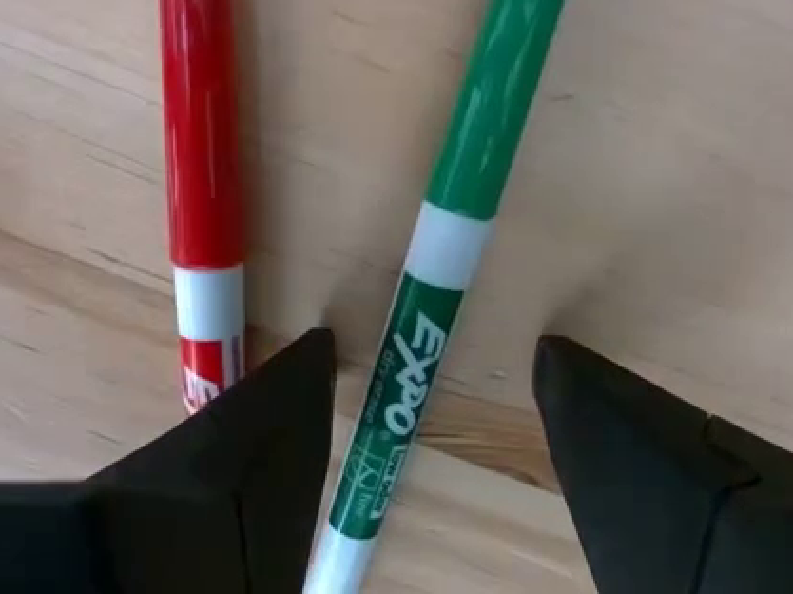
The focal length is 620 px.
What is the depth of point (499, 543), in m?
0.109
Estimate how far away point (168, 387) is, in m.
0.105
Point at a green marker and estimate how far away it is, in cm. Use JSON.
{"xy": [445, 235], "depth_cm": 8.9}
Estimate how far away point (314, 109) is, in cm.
9.4
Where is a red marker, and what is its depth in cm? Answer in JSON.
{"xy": [202, 118], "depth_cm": 8.8}
